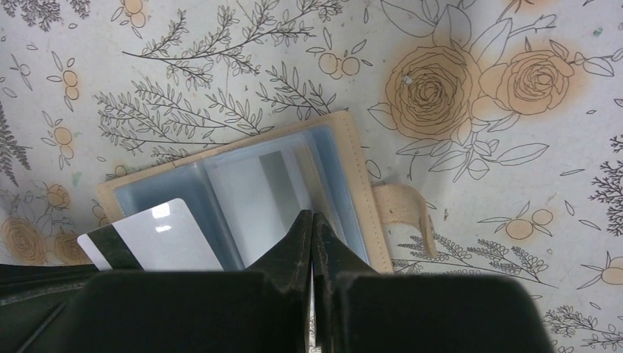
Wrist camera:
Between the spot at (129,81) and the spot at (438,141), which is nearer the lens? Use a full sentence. In this photo, of the spot at (438,141) and the spot at (129,81), the one closer to the camera is the spot at (438,141).
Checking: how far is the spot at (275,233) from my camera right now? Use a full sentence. The range from the camera to the spot at (275,233) is 17.0 centimeters.
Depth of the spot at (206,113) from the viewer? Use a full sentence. The spot at (206,113) has a depth from the camera of 16.8 centimeters.
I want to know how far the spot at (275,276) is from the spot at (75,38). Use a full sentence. The spot at (275,276) and the spot at (75,38) are 18.5 centimeters apart.
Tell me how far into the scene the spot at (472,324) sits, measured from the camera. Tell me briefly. The scene depth at the spot at (472,324) is 3.0 centimeters.
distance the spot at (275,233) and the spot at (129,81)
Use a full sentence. The distance of the spot at (275,233) from the spot at (129,81) is about 11.5 centimeters.
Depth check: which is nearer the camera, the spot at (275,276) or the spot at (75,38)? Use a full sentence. Of the spot at (275,276) and the spot at (75,38), the one in front from the camera's view is the spot at (275,276).
